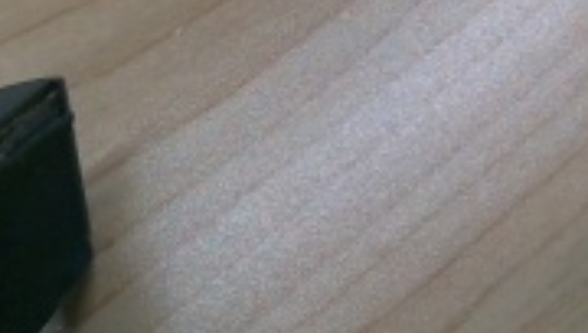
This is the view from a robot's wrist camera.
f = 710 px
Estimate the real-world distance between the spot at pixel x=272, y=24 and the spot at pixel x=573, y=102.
4.7 cm
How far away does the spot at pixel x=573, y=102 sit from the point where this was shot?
9.9 cm
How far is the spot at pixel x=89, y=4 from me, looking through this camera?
11.3 cm
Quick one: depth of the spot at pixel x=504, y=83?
10.2 cm
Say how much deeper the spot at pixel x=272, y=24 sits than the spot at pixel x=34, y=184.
2.9 cm
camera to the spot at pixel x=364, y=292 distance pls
9.5 cm
